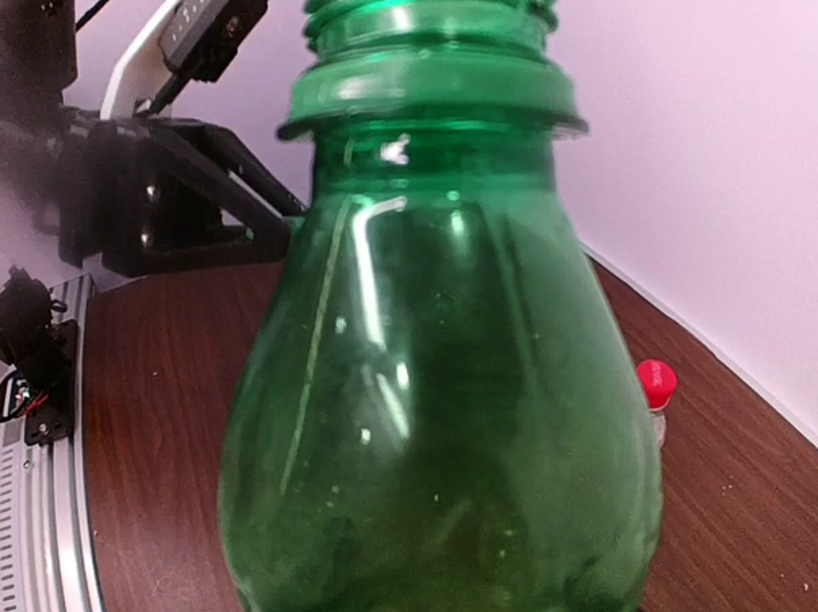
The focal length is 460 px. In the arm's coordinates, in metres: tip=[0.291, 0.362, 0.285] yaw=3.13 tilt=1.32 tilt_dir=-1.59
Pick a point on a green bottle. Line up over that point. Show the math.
Green bottle: pixel (440, 455)
Where the gripper would land: (446, 540)
Error right in the image ≈ -0.003 m
Error up in the image ≈ -0.014 m, after correcting for the viewing angle (in raw pixels, the point is above the landing spot)
Image right, in the arm's axes = (cos(yaw), sin(yaw)) = (cos(3.13), sin(3.13)) = (-1.000, 0.012)
Image up, in the arm's axes = (-sin(yaw), cos(yaw)) = (-0.012, -1.000)
Move = error right · image right + error up · image up = -0.003 · (-1.000, 0.012) + (-0.014) · (-0.012, -1.000) = (0.003, 0.014) m
Goal = tip + move = (0.291, 0.362) + (0.003, 0.014) = (0.294, 0.376) m
Length of the move = √(0.003² + 0.014²) = 0.014 m
Lined up to begin with (within 0.02 m)? 0.014 < 0.02, so yes
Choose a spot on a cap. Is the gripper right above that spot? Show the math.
Cap: pixel (659, 381)
Where the gripper would land: (446, 540)
Error right in the image ≈ 0.143 m
Error up in the image ≈ 0.139 m
Image right, in the arm's axes = (cos(yaw), sin(yaw)) = (cos(3.13), sin(3.13)) = (-1.000, 0.012)
Image up, in the arm's axes = (-sin(yaw), cos(yaw)) = (-0.012, -1.000)
Move = error right · image right + error up · image up = 0.143 · (-1.000, 0.012) + 0.139 · (-0.012, -1.000) = (-0.145, -0.137) m
Goal = tip + move = (0.291, 0.362) + (-0.145, -0.137) = (0.146, 0.225) m
Length of the move = √((-0.145)² + (-0.137)²) = 0.199 m
Lined up (within 0.02 m)? 0.199 ≥ 0.02, so no
